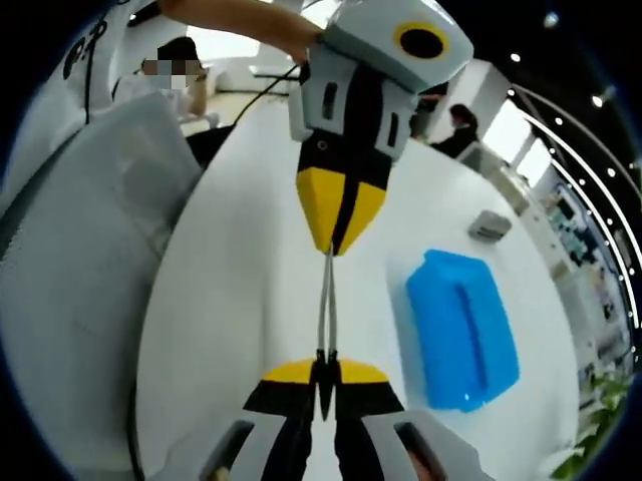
Compare the depth of point (289, 265) and point (260, 320). Which is farther? Answer in a sentence. Of the pair point (289, 265) and point (260, 320), the one farther out is point (289, 265).
How far off is point (214, 105) from point (288, 255)? Report lengths in inches. Round it. Tell me briefly. The 3D distance between point (288, 255) and point (214, 105) comes to 147 inches.
What depth does the camera see point (140, 257) at? Report lengths in inches. Round it. Tell me briefly. From the lens, point (140, 257) is about 7 inches away.
Give me the depth of point (479, 355). Report lengths in inches. Round it. Tell me briefly. The camera depth at point (479, 355) is 8 inches.
Compare point (214, 105) with point (151, 228): which one is closer to the camera? Answer in a sentence. Between point (214, 105) and point (151, 228), the lens is nearest to point (151, 228).
Estimate how far from the lens point (288, 255) is. Report lengths in inches. Round it. Tell me briefly. The camera depth at point (288, 255) is 9 inches.
